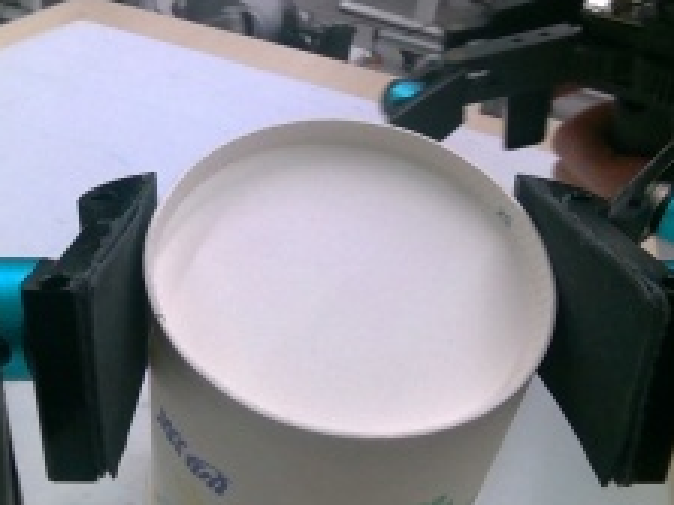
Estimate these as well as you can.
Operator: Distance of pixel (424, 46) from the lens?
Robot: Pixel (424, 46) sits about 95.0 in away.
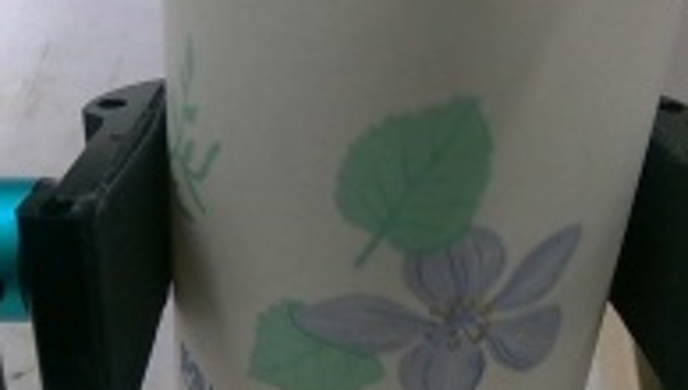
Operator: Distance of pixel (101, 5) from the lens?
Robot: Pixel (101, 5) sits about 9.6 in away.
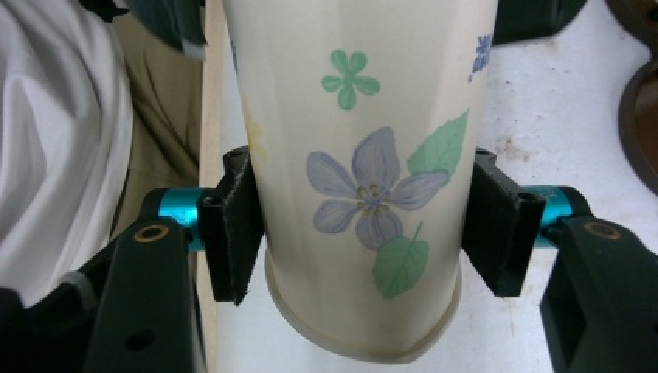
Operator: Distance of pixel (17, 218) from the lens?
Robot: Pixel (17, 218) sits about 9.0 in away.
